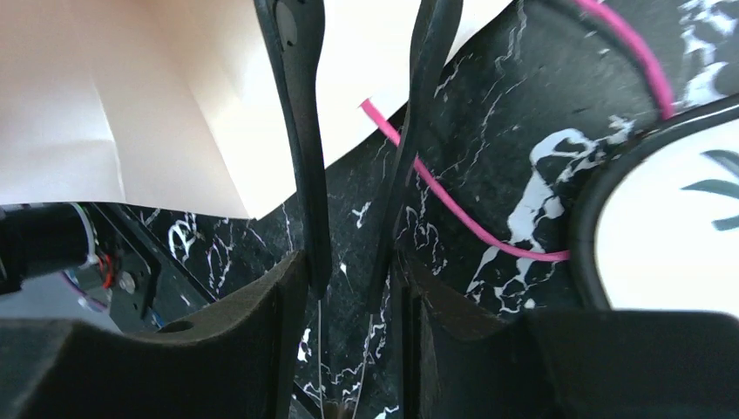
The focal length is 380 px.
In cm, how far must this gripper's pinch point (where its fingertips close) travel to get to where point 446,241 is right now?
5.3

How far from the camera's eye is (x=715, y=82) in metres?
0.12

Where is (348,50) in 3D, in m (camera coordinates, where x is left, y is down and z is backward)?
(0.011, -0.080, -0.185)

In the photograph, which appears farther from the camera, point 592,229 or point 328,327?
point 328,327

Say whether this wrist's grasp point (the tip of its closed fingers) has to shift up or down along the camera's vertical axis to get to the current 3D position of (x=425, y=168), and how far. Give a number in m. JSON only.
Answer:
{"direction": "up", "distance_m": 0.038}

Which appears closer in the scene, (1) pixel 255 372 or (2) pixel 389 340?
(1) pixel 255 372

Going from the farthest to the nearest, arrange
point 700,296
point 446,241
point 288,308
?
1. point 446,241
2. point 700,296
3. point 288,308

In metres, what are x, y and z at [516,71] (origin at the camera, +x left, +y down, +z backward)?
(-0.058, -0.057, -0.150)

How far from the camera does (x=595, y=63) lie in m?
0.14

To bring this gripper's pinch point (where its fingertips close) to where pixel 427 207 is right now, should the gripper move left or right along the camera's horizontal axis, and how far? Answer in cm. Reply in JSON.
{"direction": "right", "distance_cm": 3.6}

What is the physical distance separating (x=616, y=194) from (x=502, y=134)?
0.05m

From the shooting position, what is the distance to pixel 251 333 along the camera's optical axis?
7.1 centimetres

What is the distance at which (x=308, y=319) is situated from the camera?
0.23m

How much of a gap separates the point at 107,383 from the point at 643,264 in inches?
6.24

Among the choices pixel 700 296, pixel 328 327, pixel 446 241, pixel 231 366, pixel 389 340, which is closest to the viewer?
pixel 231 366

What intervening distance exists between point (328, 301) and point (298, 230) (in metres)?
0.05

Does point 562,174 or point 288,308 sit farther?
point 562,174

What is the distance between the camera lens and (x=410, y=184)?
18.3cm

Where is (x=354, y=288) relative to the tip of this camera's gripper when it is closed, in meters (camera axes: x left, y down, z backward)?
(0.001, 0.025, -0.062)

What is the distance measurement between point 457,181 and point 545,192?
0.121 feet

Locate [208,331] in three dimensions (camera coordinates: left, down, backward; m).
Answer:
(0.029, 0.021, -0.068)

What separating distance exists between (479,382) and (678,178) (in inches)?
4.77

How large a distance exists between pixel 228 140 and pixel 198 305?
146 mm

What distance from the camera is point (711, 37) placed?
119mm

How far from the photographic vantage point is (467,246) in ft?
0.57

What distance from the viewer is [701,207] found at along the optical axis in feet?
0.41

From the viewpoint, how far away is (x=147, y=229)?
1.030ft
